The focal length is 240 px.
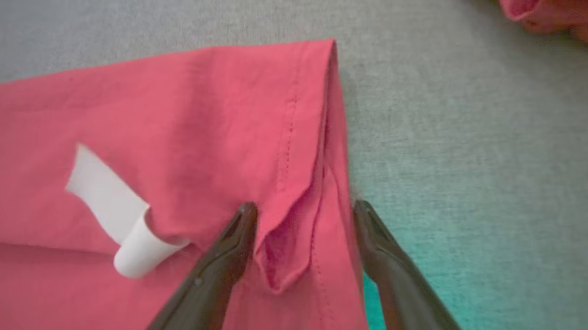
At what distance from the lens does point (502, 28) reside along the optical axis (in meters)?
0.126

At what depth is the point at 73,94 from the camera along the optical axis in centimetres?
13.0

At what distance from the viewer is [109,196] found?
9.7cm

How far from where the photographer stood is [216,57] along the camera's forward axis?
0.125m

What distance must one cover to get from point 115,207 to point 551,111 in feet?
0.639

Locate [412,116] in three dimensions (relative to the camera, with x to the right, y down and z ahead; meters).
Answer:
(0.054, -0.022, 0.111)

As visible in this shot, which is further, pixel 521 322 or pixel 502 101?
pixel 502 101

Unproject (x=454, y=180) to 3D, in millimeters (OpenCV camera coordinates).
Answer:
(67, 6, 99)

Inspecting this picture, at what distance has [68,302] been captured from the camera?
0.098 m

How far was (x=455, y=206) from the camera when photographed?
0.312 ft

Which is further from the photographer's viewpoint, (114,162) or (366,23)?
(366,23)

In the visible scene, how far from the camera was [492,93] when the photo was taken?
0.112 meters

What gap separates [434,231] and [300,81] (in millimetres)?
85

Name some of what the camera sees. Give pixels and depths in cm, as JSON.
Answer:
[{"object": "hem", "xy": [286, 248], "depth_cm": 9.0}]

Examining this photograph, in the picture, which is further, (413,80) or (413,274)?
(413,80)

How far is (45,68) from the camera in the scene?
15.0cm

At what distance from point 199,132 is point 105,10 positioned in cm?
13.3

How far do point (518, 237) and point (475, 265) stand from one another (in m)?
0.021
